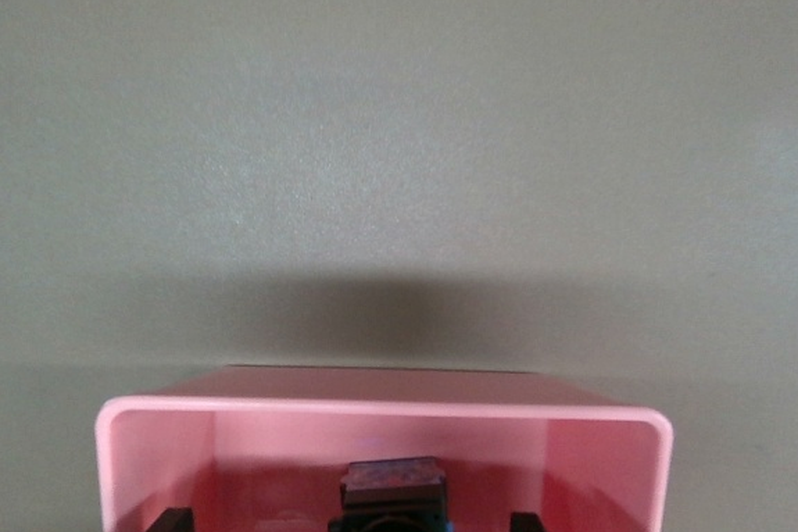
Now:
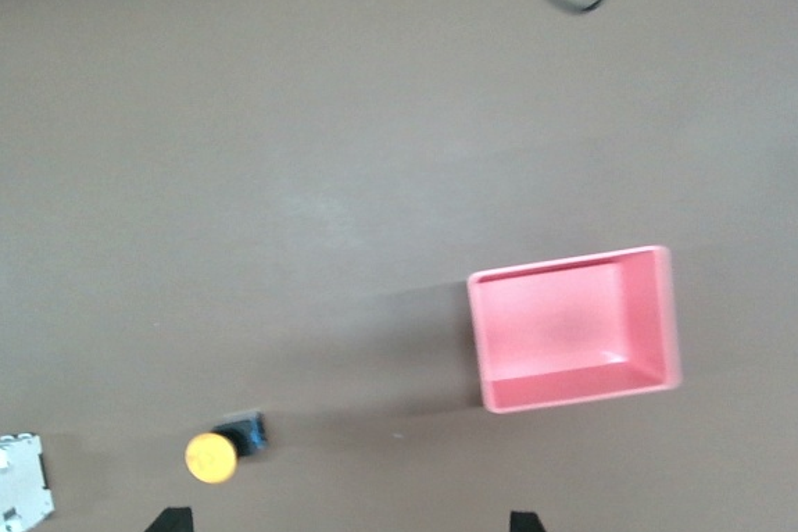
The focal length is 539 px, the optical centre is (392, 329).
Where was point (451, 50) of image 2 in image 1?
out of view
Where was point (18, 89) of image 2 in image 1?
out of view
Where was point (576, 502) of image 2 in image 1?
out of view
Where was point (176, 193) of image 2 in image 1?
out of view
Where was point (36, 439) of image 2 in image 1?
out of view
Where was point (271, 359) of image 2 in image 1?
out of view
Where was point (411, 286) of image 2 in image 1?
[81, 359]
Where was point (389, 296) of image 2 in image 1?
[26, 372]
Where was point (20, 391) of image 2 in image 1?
out of view
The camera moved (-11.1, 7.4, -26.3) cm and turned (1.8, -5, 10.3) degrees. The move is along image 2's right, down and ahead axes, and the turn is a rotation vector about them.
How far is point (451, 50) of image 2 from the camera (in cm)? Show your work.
Match in image 1: out of view, so can't triangulate
Depth ~ 44.8 cm
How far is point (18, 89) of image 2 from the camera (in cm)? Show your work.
Match in image 1: out of view, so can't triangulate
Depth ~ 45.9 cm
